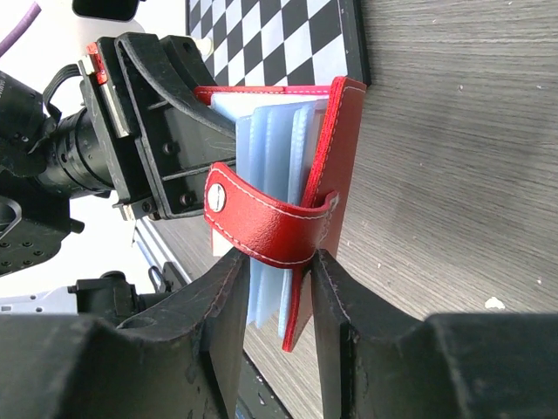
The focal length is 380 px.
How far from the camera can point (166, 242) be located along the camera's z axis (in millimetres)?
638

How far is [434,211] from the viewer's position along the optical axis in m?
0.241

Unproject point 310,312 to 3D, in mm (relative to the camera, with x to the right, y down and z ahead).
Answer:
(13, 41, 150)

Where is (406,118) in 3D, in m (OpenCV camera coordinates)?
(0.090, -0.064, 0.263)

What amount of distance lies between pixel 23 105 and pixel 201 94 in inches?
4.43

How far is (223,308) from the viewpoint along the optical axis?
0.086m

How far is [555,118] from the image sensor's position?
0.189m

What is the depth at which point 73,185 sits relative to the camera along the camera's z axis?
0.257m

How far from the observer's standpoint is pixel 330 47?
30.2 cm

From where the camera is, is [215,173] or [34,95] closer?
[215,173]

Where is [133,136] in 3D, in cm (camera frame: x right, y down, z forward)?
(-7.9, -4.0, 20.7)

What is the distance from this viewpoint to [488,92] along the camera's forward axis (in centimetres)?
21.8

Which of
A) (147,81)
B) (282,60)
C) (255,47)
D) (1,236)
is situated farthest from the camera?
(255,47)

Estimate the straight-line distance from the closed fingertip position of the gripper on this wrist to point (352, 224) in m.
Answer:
0.160

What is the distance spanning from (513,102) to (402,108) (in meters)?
0.076

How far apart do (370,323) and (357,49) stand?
25.3cm

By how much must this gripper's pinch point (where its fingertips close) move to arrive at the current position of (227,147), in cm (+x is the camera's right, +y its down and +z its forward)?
(-2.7, -5.0, 5.0)

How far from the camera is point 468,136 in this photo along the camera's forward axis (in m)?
0.226

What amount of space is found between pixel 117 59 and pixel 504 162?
218mm

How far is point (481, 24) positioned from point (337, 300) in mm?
219

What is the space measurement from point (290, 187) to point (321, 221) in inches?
0.74

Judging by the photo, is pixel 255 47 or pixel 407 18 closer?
pixel 407 18

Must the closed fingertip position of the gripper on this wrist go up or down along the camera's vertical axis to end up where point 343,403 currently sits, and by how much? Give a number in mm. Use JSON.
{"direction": "down", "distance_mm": 18}

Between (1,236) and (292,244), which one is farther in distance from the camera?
(1,236)

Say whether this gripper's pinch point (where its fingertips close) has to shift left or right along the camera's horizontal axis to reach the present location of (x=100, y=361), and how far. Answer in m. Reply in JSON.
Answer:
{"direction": "left", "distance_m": 0.018}

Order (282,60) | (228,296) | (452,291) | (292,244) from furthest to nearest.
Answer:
1. (282,60)
2. (452,291)
3. (292,244)
4. (228,296)

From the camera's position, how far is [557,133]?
18.8cm
